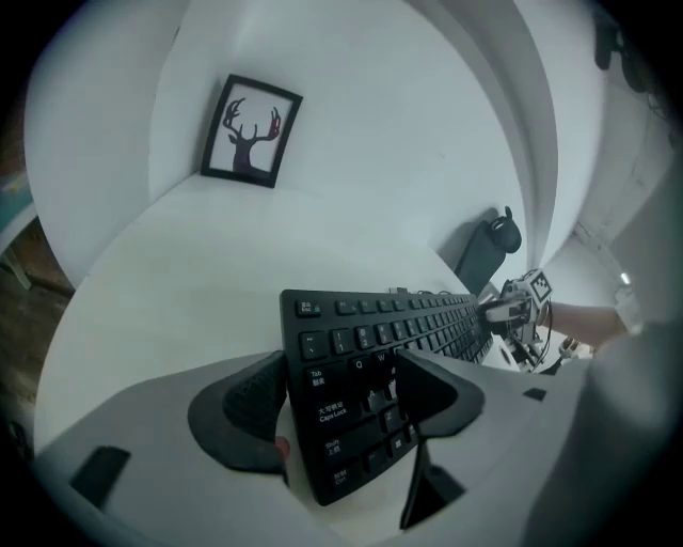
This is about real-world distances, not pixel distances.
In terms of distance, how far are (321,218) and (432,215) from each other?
0.459 meters

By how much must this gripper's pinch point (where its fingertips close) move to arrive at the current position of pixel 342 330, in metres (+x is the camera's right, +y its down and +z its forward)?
(-0.009, -0.014, -0.006)

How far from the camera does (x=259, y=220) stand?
8.38 inches

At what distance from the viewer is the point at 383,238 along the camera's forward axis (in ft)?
1.320

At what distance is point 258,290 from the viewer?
15.1 cm

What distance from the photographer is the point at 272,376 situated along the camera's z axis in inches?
3.05

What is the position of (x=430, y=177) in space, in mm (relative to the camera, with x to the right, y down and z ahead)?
(275, -298, 428)

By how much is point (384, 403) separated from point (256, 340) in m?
0.112

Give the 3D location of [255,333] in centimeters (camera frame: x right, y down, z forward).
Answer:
(-7.5, 5.3, 12.4)

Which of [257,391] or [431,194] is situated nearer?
[257,391]

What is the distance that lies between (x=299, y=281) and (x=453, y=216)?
0.688 metres

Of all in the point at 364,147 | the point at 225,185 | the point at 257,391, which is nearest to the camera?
the point at 257,391

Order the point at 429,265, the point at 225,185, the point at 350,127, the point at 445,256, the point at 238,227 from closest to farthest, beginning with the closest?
the point at 238,227 < the point at 225,185 < the point at 350,127 < the point at 429,265 < the point at 445,256

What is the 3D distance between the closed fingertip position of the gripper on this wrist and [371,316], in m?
0.025

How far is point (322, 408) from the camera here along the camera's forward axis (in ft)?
0.257

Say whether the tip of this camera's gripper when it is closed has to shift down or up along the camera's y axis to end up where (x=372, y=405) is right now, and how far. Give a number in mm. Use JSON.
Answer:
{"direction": "down", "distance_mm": 39}

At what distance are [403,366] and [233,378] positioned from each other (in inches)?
3.74

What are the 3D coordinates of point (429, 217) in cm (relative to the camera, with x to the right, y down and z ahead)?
(32.5, -20.7, 54.5)

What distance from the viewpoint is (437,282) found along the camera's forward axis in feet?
1.281

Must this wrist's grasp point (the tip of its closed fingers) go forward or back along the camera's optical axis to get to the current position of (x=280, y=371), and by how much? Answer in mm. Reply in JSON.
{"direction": "back", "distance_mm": 25}

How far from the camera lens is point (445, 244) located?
695 mm

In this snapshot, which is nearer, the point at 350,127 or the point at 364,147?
the point at 350,127

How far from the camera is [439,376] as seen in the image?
0.063 meters

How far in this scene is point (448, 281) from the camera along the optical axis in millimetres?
450

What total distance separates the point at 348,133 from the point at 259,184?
226 mm

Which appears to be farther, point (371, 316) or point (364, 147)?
point (364, 147)

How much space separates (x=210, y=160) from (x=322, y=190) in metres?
0.256
